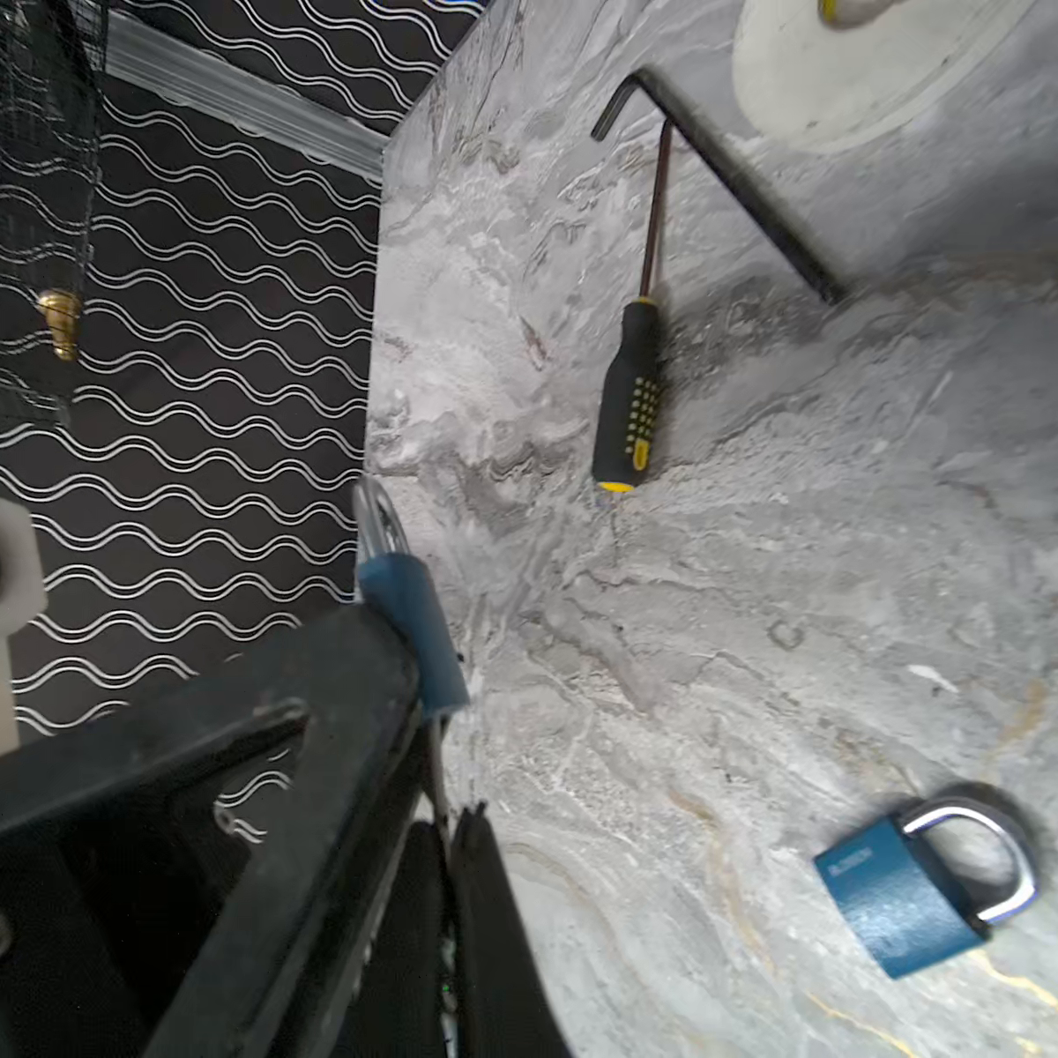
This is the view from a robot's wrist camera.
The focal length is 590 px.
the padlock seen at (x=897, y=894) length (m) = 0.061
depth reading for the padlock seen at (x=897, y=894) (m) = 0.194
